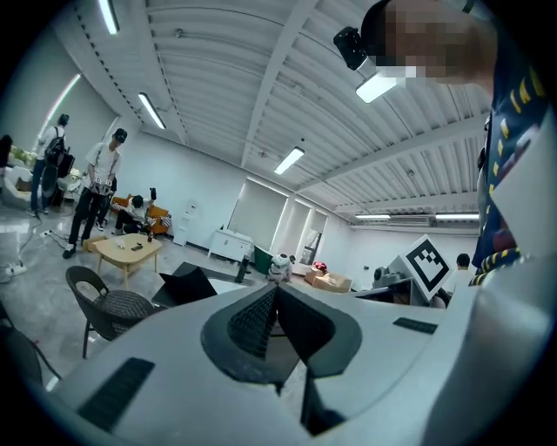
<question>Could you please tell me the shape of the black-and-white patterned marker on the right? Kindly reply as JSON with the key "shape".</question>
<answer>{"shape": "square"}</answer>
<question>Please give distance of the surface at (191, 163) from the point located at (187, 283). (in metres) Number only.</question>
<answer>4.13</answer>
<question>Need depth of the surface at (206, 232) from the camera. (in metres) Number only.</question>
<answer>3.61</answer>
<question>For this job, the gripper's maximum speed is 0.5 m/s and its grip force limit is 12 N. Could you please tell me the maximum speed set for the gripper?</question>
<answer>0.5 m/s</answer>
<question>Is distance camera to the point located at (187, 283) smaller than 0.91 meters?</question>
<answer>yes</answer>
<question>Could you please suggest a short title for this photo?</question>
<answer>Gripper's view of a busy workroom</answer>
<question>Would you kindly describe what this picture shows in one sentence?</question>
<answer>A wide-angle view past a dark gripper shows a bright room with white walls and ceiling, several people, some furniture and a black-and-white square marker.</answer>
